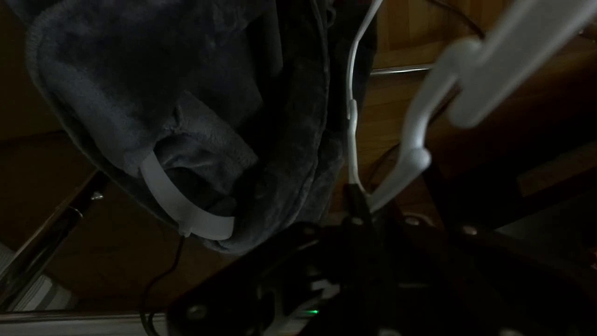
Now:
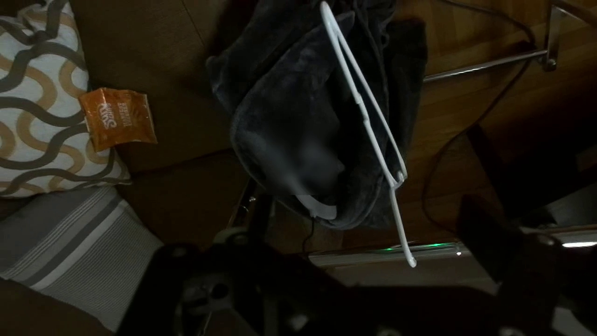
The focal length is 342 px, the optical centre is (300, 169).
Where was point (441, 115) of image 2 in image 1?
[384, 120]
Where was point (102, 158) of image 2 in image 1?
out of view
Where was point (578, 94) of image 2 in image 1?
[522, 112]
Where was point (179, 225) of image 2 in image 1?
[34, 225]
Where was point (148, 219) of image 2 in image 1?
out of view
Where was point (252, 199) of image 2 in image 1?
[96, 196]
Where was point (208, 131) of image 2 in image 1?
hidden
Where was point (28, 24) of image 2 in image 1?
out of view
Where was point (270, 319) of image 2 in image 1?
on the gripper
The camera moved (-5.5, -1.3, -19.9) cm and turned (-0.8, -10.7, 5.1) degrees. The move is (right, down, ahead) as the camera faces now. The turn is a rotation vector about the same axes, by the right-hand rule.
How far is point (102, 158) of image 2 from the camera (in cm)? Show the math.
Same point in image 1: out of view, so can't triangulate
Depth ≈ 82.1 cm
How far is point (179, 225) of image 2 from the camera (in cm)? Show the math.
Same point in image 1: (34, 225)
Lens distortion: small
With the camera's turn undone = (34, 225) rotated by (0.8, 10.7, -5.1) degrees = (130, 232)
Parallax in x = 130 - 179 = -49 px
Pixels from centre = 130 - 300 = -170 px
Depth = (focal length × move right - pixels from centre × move ahead) / parallax = (342 × (-5.5) - (-170) × (-19.9)) / (-49) = (-1881 - 3383) / (-49) = -5264 / (-49) = 107.4 cm
